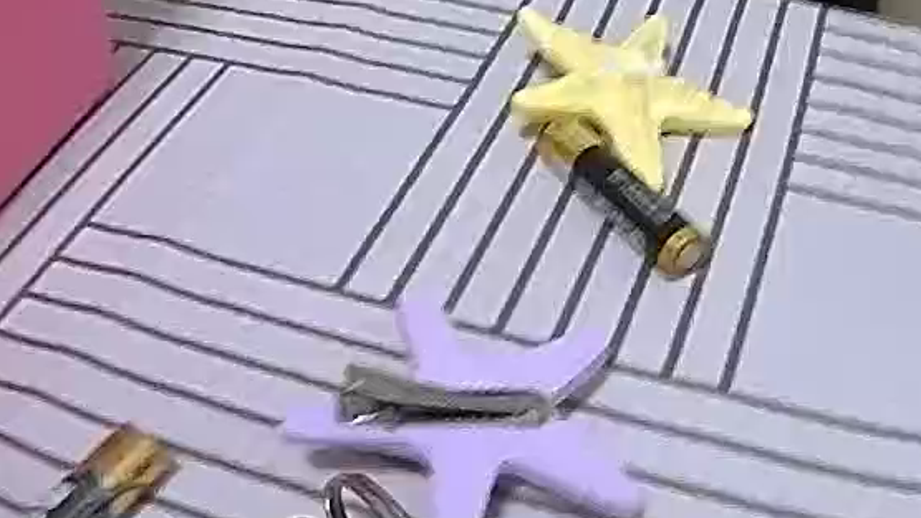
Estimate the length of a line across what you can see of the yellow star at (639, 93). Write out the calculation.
True size: about 4.9 cm
Edges: (525, 35), (721, 135)
Size in pixels = sqrt((721 - 525)^2 + (135 - 35)^2) = 220 px
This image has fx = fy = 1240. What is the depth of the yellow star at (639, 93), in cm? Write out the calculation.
Distance from the camera = focal length * true size / size in pixels = 1240 * 4.9 / 220 = 27.6 cm
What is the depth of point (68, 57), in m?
0.256
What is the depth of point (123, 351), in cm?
21.5
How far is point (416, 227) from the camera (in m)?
0.239
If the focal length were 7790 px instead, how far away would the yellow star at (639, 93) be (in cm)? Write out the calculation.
Distance from the camera = focal length * true size / size in pixels = 7790 * 4.9 / 220 = 173.5 cm
